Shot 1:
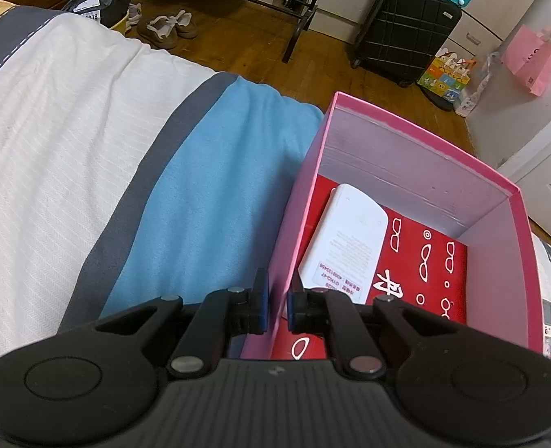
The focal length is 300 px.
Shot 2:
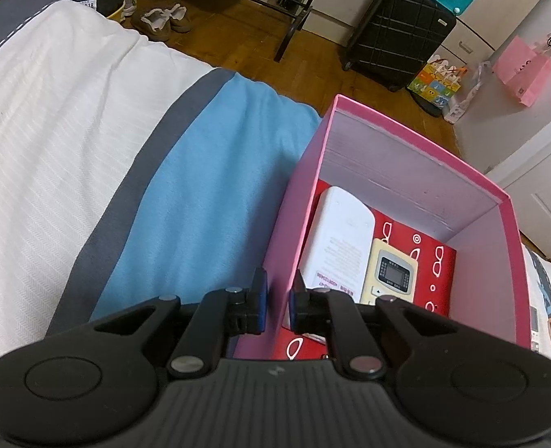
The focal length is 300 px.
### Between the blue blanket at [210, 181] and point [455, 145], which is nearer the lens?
blue blanket at [210, 181]

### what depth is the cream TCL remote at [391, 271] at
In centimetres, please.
24.7

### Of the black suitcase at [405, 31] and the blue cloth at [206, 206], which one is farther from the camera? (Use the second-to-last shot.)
black suitcase

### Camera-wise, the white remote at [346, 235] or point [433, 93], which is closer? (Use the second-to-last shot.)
white remote at [346, 235]

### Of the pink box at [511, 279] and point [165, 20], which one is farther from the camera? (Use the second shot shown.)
point [165, 20]

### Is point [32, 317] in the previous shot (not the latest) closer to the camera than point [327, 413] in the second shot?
No.

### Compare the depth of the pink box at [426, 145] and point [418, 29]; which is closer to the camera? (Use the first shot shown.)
pink box at [426, 145]

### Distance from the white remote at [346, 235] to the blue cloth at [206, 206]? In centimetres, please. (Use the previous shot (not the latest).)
11.4

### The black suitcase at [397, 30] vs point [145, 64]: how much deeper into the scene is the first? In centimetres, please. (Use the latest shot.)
76.3

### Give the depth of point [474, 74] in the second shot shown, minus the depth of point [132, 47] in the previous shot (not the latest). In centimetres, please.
91.1

